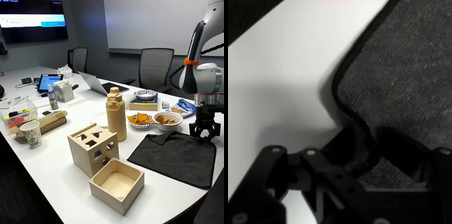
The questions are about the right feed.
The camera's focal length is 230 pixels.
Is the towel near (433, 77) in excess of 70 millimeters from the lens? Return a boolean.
true
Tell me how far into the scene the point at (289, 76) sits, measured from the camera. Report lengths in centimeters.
15.2 centimeters
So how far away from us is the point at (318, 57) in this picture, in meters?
0.156 meters
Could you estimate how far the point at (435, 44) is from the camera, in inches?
6.4 inches
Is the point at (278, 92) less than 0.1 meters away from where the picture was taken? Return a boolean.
false
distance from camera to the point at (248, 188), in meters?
0.092 meters
